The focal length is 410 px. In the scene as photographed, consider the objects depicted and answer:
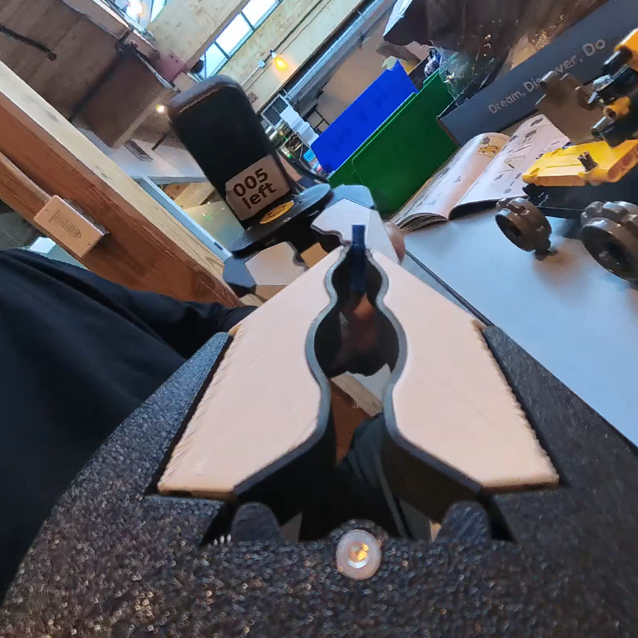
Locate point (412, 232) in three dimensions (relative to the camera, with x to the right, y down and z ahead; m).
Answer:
(0.116, -0.107, 0.470)

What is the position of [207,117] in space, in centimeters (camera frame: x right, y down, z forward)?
(-6.0, -11.4, 22.7)

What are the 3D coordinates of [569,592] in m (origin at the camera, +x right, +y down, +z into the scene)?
(0.030, 0.032, 0.048)

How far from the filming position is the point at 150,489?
6.8 cm

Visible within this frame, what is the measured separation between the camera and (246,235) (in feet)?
0.855

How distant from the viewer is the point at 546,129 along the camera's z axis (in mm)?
340

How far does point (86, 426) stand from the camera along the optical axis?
25.9 cm

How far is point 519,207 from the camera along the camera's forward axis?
0.212 metres

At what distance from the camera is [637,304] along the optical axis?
0.152m

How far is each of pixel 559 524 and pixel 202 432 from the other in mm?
59

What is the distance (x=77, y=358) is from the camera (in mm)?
287

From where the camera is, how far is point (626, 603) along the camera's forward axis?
0.049 m

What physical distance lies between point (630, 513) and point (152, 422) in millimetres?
79

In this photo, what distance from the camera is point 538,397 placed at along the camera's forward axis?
0.250 ft

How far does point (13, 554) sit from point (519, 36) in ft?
1.987

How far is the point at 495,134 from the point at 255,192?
31.0cm

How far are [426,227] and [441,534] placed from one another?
0.427 meters
